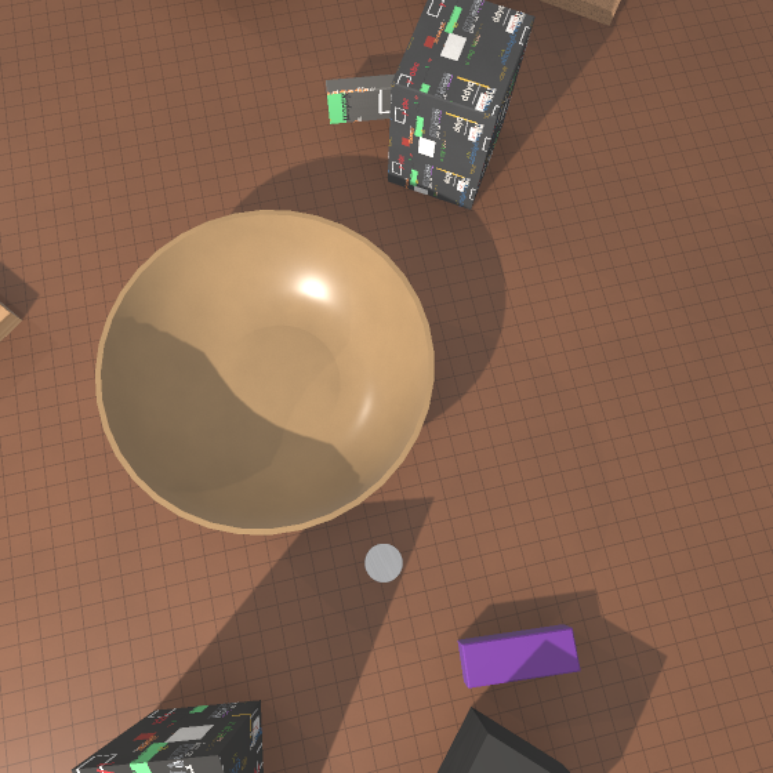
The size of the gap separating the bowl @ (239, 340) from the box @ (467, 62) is 2.5 in.
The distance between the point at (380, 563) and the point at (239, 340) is 6.3 in.
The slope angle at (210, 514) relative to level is 65 degrees.
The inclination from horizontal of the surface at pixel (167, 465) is 53 degrees.
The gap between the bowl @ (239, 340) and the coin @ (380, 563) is 1.7 in.
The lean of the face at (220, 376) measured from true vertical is 88 degrees.
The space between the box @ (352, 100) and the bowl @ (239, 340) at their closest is 3.8 in.
